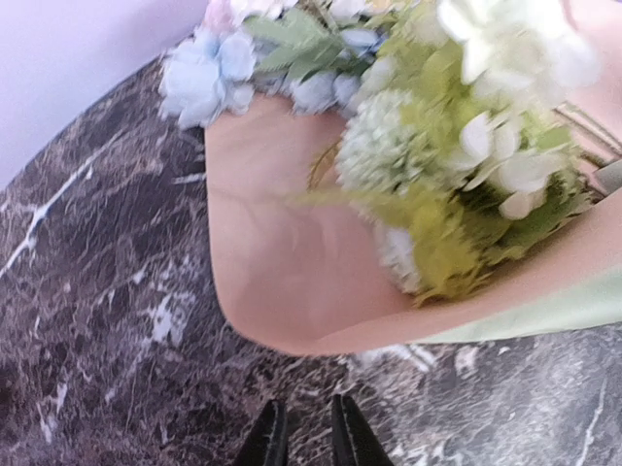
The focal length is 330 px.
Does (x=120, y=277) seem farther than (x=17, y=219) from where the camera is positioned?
No

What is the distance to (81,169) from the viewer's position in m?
0.230

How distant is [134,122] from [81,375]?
0.200 m

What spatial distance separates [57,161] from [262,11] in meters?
0.220

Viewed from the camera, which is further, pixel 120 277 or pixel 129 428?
pixel 120 277

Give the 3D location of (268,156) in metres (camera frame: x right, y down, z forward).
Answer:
(-0.022, -0.050, 0.209)

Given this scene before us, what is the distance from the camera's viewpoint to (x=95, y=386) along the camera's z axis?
0.154 meters

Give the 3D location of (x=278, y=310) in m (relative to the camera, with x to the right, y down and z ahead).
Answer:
(-0.012, 0.039, 0.166)

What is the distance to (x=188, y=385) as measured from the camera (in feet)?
0.501

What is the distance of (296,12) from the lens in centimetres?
17.9

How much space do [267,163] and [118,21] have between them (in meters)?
0.253

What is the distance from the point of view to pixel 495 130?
0.347 feet

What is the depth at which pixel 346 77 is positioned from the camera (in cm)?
19.2

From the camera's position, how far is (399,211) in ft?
0.400

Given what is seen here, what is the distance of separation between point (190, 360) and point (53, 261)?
13.4 centimetres

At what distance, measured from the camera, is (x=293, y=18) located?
17.9cm

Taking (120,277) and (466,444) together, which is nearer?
(466,444)

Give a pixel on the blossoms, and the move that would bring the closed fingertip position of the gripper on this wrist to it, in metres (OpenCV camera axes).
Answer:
[458,165], offset (0.055, -0.079, 0.019)
